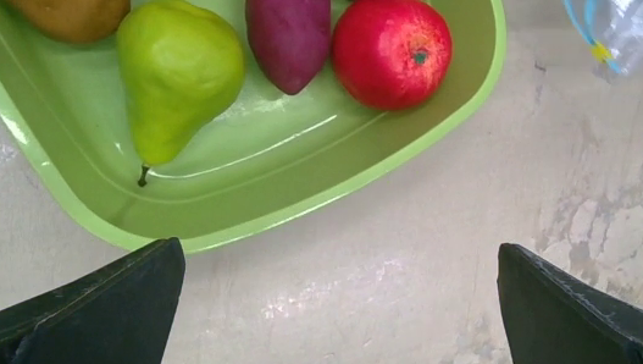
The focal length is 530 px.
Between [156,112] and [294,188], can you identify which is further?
[294,188]

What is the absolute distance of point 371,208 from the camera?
387mm

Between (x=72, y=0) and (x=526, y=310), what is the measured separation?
259 mm

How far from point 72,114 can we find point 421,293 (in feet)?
0.886

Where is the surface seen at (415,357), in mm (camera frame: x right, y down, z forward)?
(73, 135, 408)

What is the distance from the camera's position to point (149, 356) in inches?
5.08

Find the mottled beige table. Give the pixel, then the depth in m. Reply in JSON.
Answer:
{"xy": [572, 236], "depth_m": 0.453}

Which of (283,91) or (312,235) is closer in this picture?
(283,91)

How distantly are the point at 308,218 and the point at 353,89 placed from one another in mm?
97

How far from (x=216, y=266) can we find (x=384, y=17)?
19.1 centimetres

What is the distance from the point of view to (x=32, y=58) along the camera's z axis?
0.296 meters

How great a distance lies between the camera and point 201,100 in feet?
0.908

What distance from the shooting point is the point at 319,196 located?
288mm

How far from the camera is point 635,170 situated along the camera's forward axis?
475 millimetres

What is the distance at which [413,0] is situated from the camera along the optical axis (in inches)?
12.49

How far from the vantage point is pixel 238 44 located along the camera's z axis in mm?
289

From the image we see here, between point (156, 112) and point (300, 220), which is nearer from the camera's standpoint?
point (156, 112)

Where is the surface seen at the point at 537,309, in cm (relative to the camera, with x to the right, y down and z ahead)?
(4.6, 2.7, 11.0)
